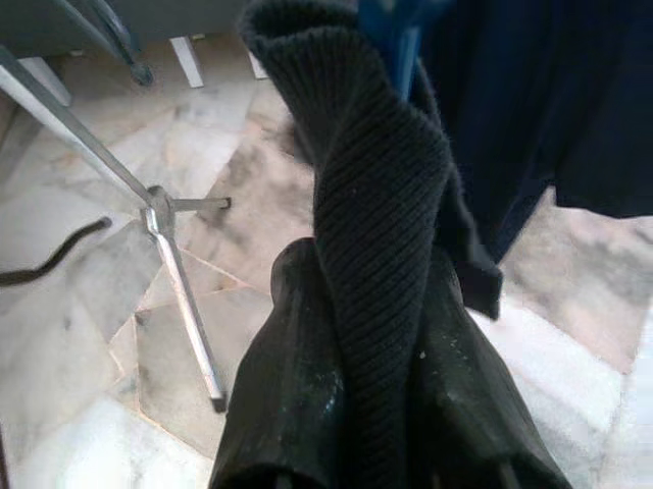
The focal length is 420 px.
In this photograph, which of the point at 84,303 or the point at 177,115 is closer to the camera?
the point at 84,303

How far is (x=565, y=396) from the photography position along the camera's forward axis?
68.6 centimetres

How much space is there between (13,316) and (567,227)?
3.752ft

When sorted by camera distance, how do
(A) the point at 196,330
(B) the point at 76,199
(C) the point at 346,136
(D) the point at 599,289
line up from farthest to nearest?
(B) the point at 76,199 → (D) the point at 599,289 → (A) the point at 196,330 → (C) the point at 346,136

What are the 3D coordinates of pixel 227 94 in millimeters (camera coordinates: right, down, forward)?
(-282, -410, 1126)

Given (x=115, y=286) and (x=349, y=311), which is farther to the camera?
(x=115, y=286)

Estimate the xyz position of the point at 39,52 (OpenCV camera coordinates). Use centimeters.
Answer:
(-64.3, -42.5, 91.2)

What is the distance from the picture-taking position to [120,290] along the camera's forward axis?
0.850 metres

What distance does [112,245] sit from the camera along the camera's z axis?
0.908 m

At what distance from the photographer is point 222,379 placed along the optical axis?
0.745 m

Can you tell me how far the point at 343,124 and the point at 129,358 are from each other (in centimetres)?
84.7

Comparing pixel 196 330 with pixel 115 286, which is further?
pixel 115 286

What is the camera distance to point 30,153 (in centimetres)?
107.8

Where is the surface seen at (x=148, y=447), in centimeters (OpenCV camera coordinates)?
(-30.9, 34.5, 70.1)

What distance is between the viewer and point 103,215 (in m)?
0.951

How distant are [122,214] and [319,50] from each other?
1.009m

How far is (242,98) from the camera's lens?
111.1 cm

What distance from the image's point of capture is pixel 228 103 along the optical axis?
3.629 ft

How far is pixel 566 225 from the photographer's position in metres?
0.844

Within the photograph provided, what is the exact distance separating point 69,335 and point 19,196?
0.426m

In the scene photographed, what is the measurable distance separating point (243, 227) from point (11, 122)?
788 mm

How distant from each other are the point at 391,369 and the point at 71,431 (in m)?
0.871

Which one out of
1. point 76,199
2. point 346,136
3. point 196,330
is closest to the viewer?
point 346,136
